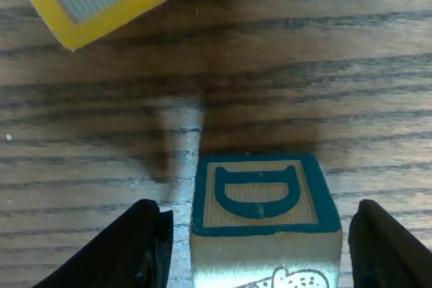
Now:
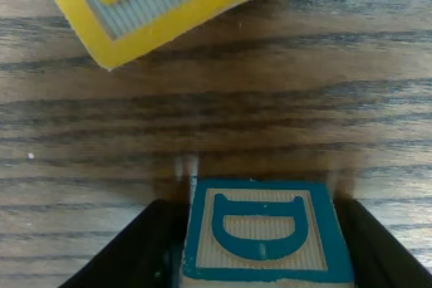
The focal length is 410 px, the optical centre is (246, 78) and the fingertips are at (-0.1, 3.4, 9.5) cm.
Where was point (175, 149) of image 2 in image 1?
[143, 127]
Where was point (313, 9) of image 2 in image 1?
out of view
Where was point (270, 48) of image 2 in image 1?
[225, 33]
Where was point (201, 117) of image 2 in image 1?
[165, 98]
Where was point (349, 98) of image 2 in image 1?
[299, 78]
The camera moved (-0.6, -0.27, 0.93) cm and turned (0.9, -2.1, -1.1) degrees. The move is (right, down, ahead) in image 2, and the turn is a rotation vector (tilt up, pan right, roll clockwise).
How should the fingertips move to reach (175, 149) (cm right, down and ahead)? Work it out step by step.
Match in image 1: (143, 127)
Lens distortion: small
With the camera's turn undone = (143, 127) rotated by (-0.9, 2.1, 1.1) degrees = (158, 131)
Shift in y = 131 - 149 = -18 px
Pixels from centre = 131 - 78 = 53 px
Depth = (focal length * move down - pixels from centre * move ahead) / shift = (410 * (-0.27) - 53 * 0.93) / (-18) = (-110.7 - 49.29) / (-18) = -159.99 / (-18) = 8.9 cm
Right of the camera = (x - centre x) * depth / focal length = (175 - 246) * 8.9 / 410 = -1.5 cm
Down from the camera = (y - centre y) * depth / focal length = (149 - 78) * 8.9 / 410 = 1.5 cm
Offset = (right, down, depth) - fingertips = (-1.5, 1.5, 8.9) - (-0.1, 3.4, 9.5) = (-1.4, -1.9, -0.6) cm
Would the fingertips close on that exact spot? no
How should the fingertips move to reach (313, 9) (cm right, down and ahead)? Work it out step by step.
Match in image 1: out of view, so can't triangulate
Estimated depth: about 8.1 cm
Right of the camera = (x - centre x) * depth / focal length = (313 - 246) * 8.1 / 410 = 1.3 cm
Down from the camera = (y - centre y) * depth / focal length = (9 - 78) * 8.1 / 410 = -1.4 cm
Offset = (right, down, depth) - fingertips = (1.3, -1.4, 8.1) - (-0.1, 3.4, 9.5) = (1.4, -4.8, -1.4) cm
Would the fingertips close on that exact spot? no
